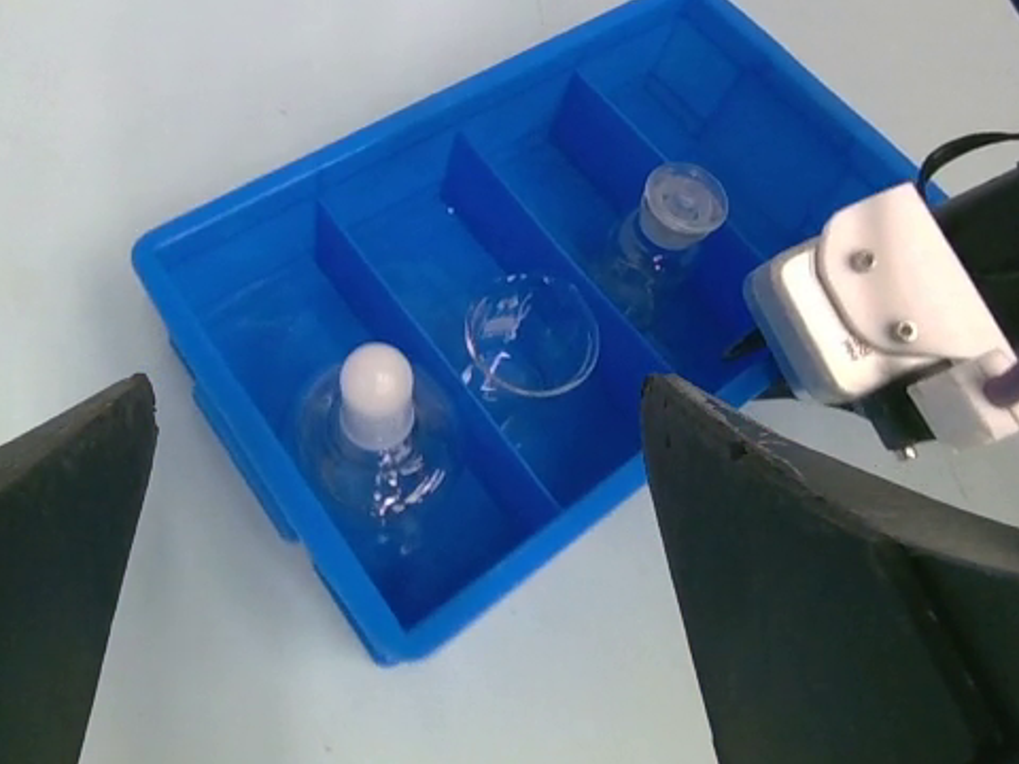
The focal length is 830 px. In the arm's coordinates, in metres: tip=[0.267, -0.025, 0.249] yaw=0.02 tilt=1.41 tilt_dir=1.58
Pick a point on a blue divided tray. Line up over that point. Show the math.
Blue divided tray: at (495, 189)
Spot straight below the gripper: (358, 587)
Offset right in the image ≈ 0.066 m
Offset up in the image ≈ 0.203 m
Image right, in the arm's axes = (cos(yaw), sin(yaw)) = (cos(0.02), sin(0.02)) = (1.000, 0.020)
Image up, in the arm's axes = (-sin(yaw), cos(yaw)) = (-0.020, 1.000)
Move = offset right · image right + offset up · image up = 0.066 · (1.000, 0.020) + 0.203 · (-0.020, 1.000) = (0.062, 0.204) m
New position = tip + move = (0.267, -0.025) + (0.062, 0.204) = (0.329, 0.179) m
Length of the move = √(0.062² + 0.204²) = 0.213 m
Lined up to begin with (within 0.02 m)? 0.213 ≥ 0.02, so no
